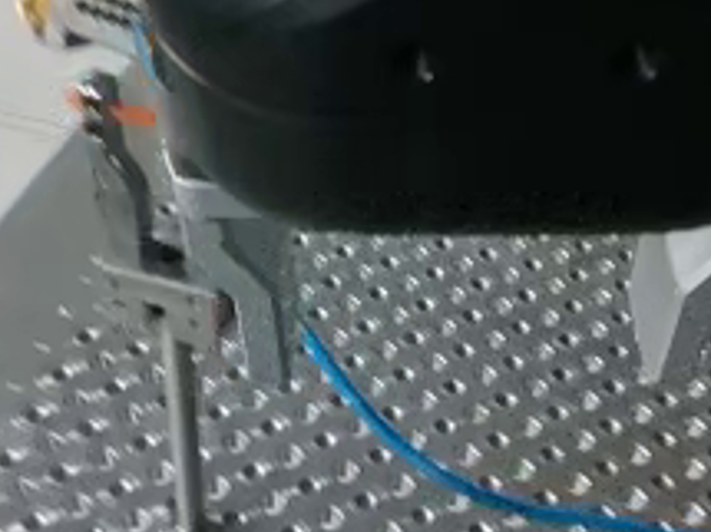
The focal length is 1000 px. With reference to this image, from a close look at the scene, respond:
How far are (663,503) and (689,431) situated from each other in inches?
1.67

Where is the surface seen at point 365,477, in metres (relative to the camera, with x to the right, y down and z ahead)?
(0.003, 0.074, 0.350)

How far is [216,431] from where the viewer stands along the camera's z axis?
0.360m

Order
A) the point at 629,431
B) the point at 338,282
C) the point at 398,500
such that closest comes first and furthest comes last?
the point at 398,500
the point at 629,431
the point at 338,282

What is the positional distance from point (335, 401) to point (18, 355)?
0.392 ft

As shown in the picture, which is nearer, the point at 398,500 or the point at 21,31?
the point at 398,500

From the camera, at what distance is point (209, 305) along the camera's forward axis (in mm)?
241

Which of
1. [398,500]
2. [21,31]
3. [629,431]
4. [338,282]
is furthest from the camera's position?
[21,31]

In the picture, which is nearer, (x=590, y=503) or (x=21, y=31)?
(x=590, y=503)

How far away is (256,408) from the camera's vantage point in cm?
37.2

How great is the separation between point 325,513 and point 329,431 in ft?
0.111

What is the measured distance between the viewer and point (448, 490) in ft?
1.141

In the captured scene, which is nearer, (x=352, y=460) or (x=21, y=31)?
(x=352, y=460)

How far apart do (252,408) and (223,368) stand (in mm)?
20

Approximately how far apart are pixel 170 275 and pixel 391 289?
0.625ft

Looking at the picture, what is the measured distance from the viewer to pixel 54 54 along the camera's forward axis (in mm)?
1464

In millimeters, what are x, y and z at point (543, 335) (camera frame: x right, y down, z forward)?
(77, 28, 406)

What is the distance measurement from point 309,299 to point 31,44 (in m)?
1.184

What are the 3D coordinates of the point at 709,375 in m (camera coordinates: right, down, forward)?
(0.143, 0.044, 0.400)

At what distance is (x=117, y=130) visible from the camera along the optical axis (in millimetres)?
223

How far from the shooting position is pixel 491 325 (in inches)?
16.08

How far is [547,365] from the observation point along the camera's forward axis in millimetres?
395

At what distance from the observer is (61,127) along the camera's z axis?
1556 mm
